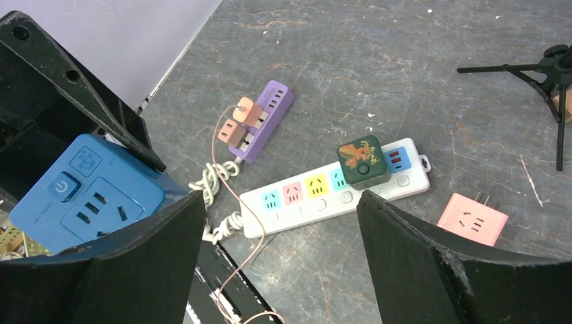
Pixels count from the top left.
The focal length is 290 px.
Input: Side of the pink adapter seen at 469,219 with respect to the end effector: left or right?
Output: right
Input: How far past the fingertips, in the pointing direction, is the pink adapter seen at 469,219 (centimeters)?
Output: roughly 8.2 centimeters
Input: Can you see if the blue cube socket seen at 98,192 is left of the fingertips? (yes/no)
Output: yes
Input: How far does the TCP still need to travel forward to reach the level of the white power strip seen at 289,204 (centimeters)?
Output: roughly 16.7 centimeters
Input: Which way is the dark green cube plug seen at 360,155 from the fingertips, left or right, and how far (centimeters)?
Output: right by 10.2 centimeters
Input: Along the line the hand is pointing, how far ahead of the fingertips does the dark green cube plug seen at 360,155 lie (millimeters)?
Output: roughly 169 millimeters
